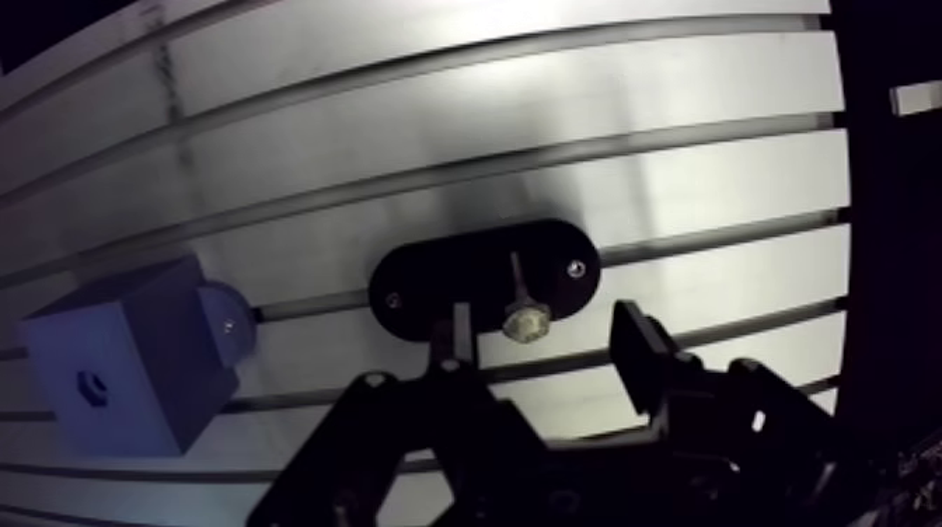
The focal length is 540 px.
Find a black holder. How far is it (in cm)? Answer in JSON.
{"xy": [428, 281], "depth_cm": 23.4}
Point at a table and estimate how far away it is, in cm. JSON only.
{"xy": [421, 125], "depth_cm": 22.7}
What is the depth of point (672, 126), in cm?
22.1
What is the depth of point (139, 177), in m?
0.240
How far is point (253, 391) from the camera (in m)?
0.272
